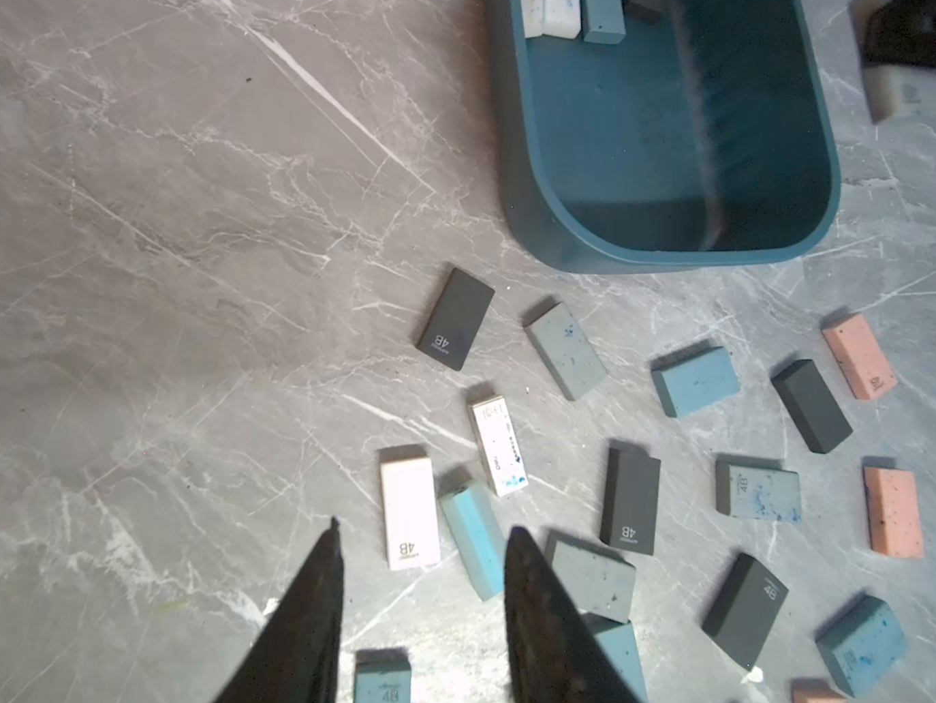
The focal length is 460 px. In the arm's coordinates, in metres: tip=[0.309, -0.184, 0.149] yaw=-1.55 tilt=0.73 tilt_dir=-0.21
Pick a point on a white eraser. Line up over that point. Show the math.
White eraser: at (408, 476)
Going straight down, the gripper lands at: (372, 472)
Offset right in the picture ≈ 0.016 m
Offset up in the picture ≈ 0.000 m
Picture right, in the arm's axes = (cos(yaw), sin(yaw)) = (cos(-1.55), sin(-1.55)) = (0.021, -1.000)
Picture up, in the arm's axes = (-sin(yaw), cos(yaw)) = (1.000, 0.021)
Move = offset right × picture right + offset up × picture up = 0.016 × (0.021, -1.000) + 0.000 × (1.000, 0.021) = (0.000, -0.016) m
Goal = tip + move = (0.309, -0.184) + (0.000, -0.016) = (0.309, -0.200) m
Length of the move = √(0.000² + (-0.016)²) = 0.016 m
Lined up to begin with (within 0.02 m)? 0.016 < 0.02, so yes
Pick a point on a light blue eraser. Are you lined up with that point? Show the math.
Light blue eraser: at (698, 382)
Going straight down, the gripper lands at: (372, 472)
Offset right in the picture ≈ 0.178 m
Offset up in the picture ≈ 0.042 m
Picture right, in the arm's axes = (cos(yaw), sin(yaw)) = (cos(-1.55), sin(-1.55)) = (0.021, -1.000)
Picture up, in the arm's axes = (-sin(yaw), cos(yaw)) = (1.000, 0.021)
Move = offset right × picture right + offset up × picture up = 0.178 × (0.021, -1.000) + 0.042 × (1.000, 0.021) = (0.046, -0.177) m
Goal = tip + move = (0.309, -0.184) + (0.046, -0.177) = (0.355, -0.361) m
Length of the move = √(0.046² + (-0.177)²) = 0.183 m
Lined up (within 0.02 m)? 0.183 ≥ 0.02, so no
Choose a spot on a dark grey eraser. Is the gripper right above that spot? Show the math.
Dark grey eraser: at (630, 467)
Going straight down, the gripper lands at: (372, 472)
Offset right in the picture ≈ 0.132 m
Offset up in the picture ≈ 0.001 m
Picture right, in the arm's axes = (cos(yaw), sin(yaw)) = (cos(-1.55), sin(-1.55)) = (0.021, -1.000)
Picture up, in the arm's axes = (-sin(yaw), cos(yaw)) = (1.000, 0.021)
Move = offset right × picture right + offset up × picture up = 0.132 × (0.021, -1.000) + 0.001 × (1.000, 0.021) = (0.004, -0.132) m
Goal = tip + move = (0.309, -0.184) + (0.004, -0.132) = (0.313, -0.316) m
Length of the move = √(0.004² + (-0.132)²) = 0.132 m
Lined up (within 0.02 m)? 0.132 ≥ 0.02, so no
